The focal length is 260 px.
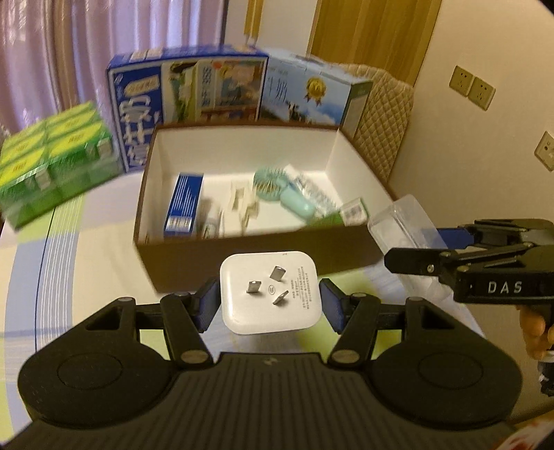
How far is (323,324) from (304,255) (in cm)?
21.1

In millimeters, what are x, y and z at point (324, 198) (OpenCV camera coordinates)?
(100, -42, 477)

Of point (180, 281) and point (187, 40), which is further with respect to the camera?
point (187, 40)

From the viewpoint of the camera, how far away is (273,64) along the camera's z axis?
49.5 cm

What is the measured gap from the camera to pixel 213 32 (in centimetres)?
104.6

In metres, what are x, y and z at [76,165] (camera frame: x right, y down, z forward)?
(-0.345, -0.097, 0.354)

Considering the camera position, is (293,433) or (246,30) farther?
(246,30)

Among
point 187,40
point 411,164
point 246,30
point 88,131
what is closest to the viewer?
point 88,131

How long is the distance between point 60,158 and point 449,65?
3.651 feet

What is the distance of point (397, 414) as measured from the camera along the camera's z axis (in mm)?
38

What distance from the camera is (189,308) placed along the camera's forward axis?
10.0 centimetres

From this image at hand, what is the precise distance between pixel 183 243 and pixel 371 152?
774 millimetres

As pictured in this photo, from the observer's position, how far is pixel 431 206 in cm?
86.2

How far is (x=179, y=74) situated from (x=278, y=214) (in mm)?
296

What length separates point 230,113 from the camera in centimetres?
45.5

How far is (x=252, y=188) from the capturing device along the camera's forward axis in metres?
0.47

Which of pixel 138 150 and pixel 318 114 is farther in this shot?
pixel 318 114

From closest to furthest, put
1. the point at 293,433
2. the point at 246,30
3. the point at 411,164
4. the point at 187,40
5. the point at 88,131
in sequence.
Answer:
1. the point at 293,433
2. the point at 88,131
3. the point at 246,30
4. the point at 411,164
5. the point at 187,40

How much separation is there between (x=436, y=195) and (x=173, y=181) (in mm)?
891

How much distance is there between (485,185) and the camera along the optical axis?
0.63 meters

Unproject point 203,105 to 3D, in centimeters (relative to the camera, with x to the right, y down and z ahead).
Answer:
(-12.2, -20.6, 42.1)

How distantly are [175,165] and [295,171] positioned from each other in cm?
22.6

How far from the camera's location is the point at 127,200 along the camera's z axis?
41.2cm
